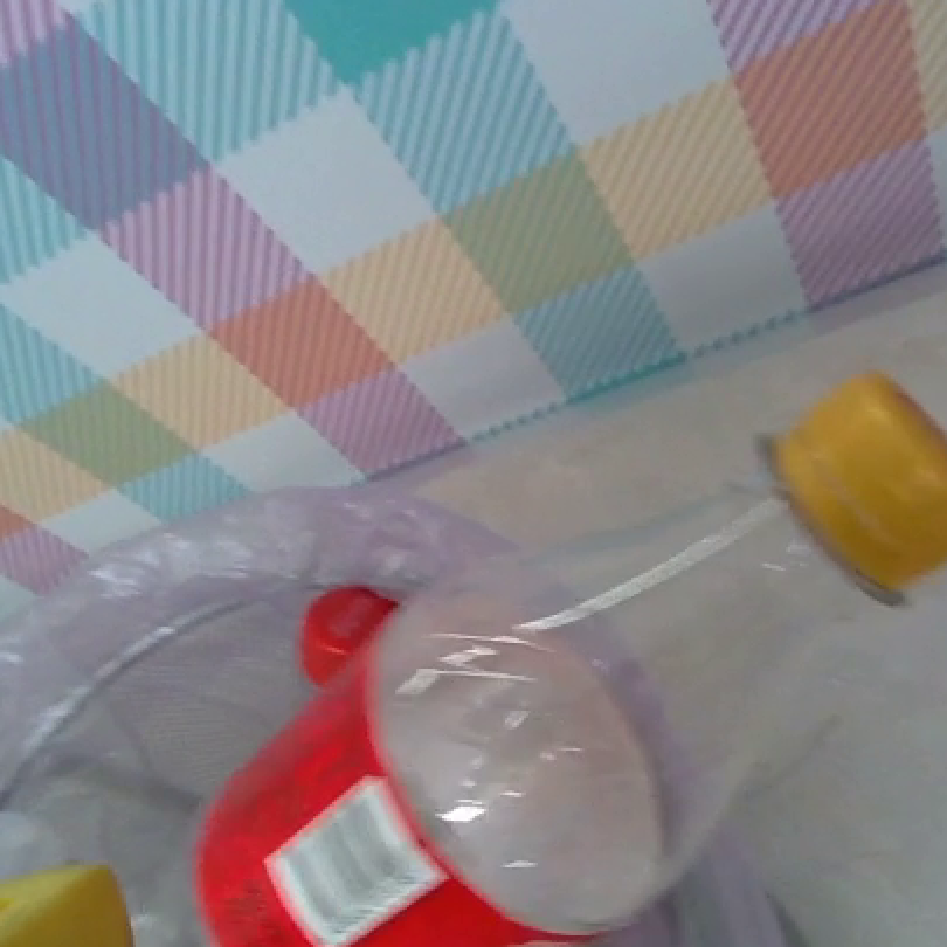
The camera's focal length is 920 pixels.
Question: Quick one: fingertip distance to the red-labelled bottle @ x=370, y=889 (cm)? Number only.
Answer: 7.1

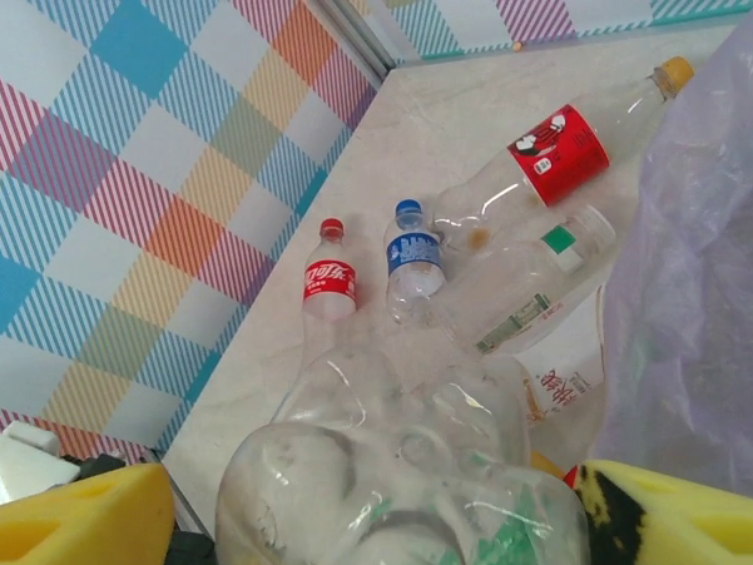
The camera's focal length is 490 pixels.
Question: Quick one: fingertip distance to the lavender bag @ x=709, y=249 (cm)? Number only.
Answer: 8.2

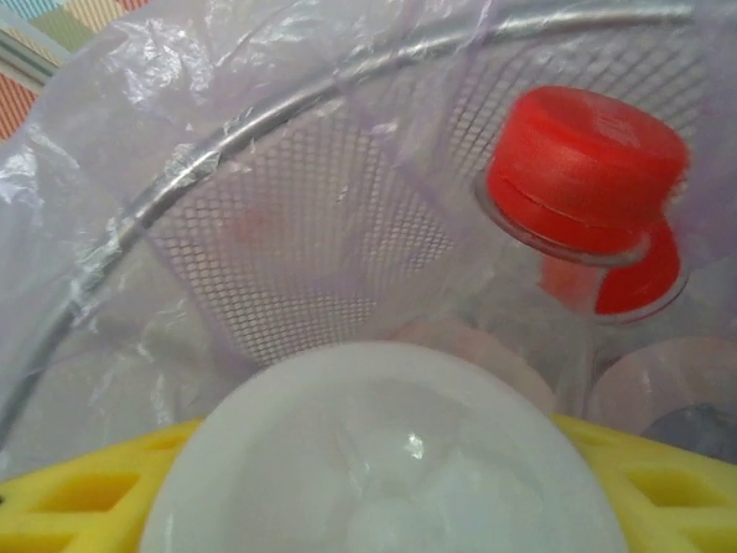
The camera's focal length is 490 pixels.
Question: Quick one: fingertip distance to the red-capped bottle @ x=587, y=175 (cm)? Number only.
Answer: 6.0

